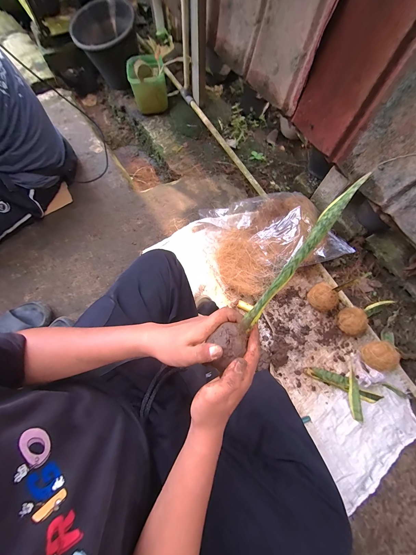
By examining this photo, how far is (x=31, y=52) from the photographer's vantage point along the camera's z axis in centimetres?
119.1

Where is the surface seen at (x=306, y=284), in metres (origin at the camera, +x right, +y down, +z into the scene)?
(0.342, 0.023, 0.777)

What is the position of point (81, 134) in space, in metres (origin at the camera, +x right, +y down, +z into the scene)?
(-0.591, -0.669, 1.039)

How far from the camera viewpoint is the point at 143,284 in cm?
50.7

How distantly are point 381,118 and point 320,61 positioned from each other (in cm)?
21.4

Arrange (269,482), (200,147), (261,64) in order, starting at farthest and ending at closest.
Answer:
(200,147)
(261,64)
(269,482)

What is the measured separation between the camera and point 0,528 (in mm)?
168

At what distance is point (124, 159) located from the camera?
1.21 metres

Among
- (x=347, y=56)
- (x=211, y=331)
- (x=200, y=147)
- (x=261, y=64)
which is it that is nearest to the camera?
(x=211, y=331)

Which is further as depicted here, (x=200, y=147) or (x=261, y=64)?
(x=200, y=147)

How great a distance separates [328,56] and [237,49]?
0.37 metres

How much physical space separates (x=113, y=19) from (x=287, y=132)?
998 mm

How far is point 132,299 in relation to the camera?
1.628 feet

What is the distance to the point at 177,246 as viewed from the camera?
0.82 m

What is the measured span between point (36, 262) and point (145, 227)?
0.39 meters

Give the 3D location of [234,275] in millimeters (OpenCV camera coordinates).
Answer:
(87, -6, 732)

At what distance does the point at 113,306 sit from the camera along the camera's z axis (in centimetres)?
48.7

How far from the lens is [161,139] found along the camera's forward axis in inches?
40.69

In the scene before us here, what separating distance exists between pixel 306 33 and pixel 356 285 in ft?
2.36

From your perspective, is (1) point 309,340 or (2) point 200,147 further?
(2) point 200,147

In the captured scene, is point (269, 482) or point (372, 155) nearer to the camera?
point (269, 482)

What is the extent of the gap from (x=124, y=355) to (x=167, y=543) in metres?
0.22

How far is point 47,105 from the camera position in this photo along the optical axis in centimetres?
104.6
